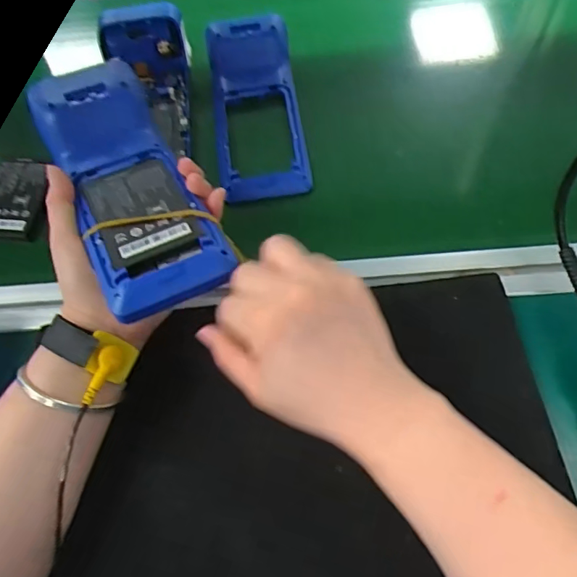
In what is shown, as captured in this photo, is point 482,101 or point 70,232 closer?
point 70,232

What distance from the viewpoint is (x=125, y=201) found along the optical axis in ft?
1.141

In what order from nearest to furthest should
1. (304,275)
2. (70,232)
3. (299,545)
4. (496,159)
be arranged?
(304,275) → (299,545) → (70,232) → (496,159)

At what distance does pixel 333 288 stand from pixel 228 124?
0.935 feet

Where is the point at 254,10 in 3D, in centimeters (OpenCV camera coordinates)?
(-3.9, -32.5, 58.7)

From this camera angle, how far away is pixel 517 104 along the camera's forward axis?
2.526 feet

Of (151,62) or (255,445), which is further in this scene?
(151,62)

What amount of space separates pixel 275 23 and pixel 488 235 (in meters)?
0.561

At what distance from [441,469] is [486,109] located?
0.694 metres

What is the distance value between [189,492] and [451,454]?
17.7 cm

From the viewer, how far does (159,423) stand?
35.9 centimetres

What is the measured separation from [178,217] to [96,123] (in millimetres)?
111

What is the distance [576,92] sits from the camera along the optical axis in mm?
739

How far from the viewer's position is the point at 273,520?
320 millimetres

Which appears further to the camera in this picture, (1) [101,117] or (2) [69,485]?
(1) [101,117]

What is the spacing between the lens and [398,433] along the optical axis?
25.0 cm

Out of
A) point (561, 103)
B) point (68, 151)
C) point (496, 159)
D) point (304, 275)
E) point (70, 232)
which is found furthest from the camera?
point (496, 159)

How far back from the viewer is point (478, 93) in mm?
768

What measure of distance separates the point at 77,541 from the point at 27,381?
0.336 feet

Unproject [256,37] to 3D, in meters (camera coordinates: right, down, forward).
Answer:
(-0.032, -0.248, 0.495)

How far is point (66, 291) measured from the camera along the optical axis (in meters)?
0.329

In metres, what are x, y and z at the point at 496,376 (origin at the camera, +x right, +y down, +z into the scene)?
(0.142, 0.060, 0.342)

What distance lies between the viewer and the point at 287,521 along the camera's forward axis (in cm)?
32.0
